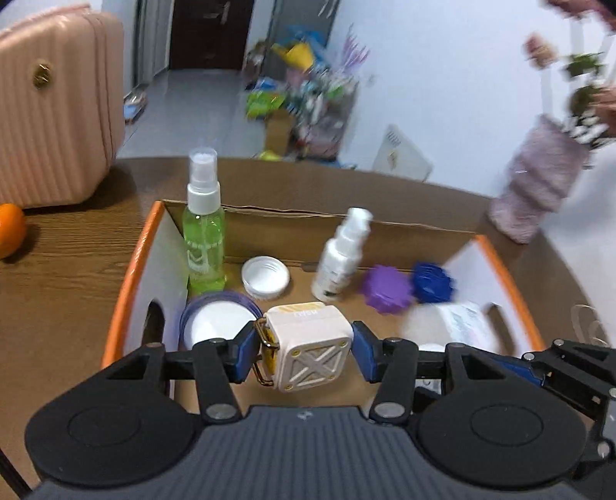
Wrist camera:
Q1. Would it be wrong to deny that the green spray bottle near (203,234) is to the right of the blue knob near (433,282), from the camera's perspective?
A1. No

Q2. Sweeping your eyes across the image from right to left, which do you reach first, the cream square speaker or the blue knob near (433,282)?
A2. The blue knob

Q3. If a scanner read the photo column by column starting from the right, which would it reach first: the green spray bottle near (203,234) or the purple knob near (383,288)?
A3. The purple knob

Q4. In a selfie-style mirrored version of this photo, is the cardboard box near (130,277) on the right side?
A4. Yes

Q5. Applying a synthetic depth-of-field filter focused right near the lens, which would lose less detail, the cream square speaker or the blue knob near (433,282)?
A5. The cream square speaker

